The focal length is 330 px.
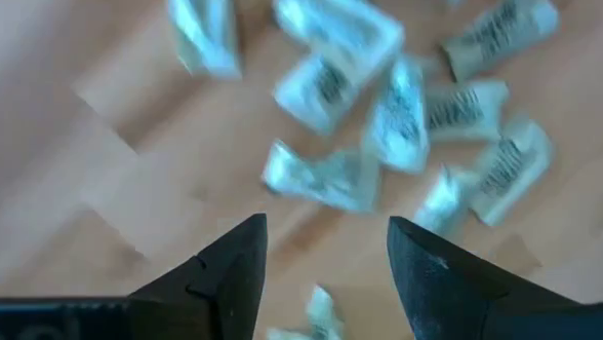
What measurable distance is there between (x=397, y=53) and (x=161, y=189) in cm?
14.6

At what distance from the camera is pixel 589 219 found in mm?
204

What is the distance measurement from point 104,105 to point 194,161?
54 millimetres

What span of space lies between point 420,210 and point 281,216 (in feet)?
0.266

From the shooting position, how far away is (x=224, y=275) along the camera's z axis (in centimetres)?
6.5

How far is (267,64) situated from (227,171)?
0.061 m

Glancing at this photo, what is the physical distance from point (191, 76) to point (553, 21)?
19.7 cm

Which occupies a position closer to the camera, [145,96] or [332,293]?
[145,96]

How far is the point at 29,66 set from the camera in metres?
0.167

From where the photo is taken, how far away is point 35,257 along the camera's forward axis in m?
0.181

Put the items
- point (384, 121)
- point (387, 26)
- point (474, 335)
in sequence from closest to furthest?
1. point (474, 335)
2. point (387, 26)
3. point (384, 121)

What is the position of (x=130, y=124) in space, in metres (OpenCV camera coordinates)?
(-0.090, -0.024, 0.174)

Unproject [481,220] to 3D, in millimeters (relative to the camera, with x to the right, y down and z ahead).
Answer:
(107, 30, 196)

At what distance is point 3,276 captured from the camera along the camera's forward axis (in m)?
0.181

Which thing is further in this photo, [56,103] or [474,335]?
[56,103]

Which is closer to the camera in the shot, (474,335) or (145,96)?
(474,335)

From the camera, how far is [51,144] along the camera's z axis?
17.3 centimetres

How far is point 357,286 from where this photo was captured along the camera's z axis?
198mm

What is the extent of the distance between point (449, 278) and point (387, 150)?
119 millimetres

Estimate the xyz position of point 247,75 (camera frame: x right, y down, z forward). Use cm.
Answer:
(-2.8, -5.0, 17.5)

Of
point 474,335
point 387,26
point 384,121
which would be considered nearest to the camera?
point 474,335

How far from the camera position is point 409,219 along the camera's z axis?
19.4cm

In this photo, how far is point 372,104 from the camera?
0.596 ft
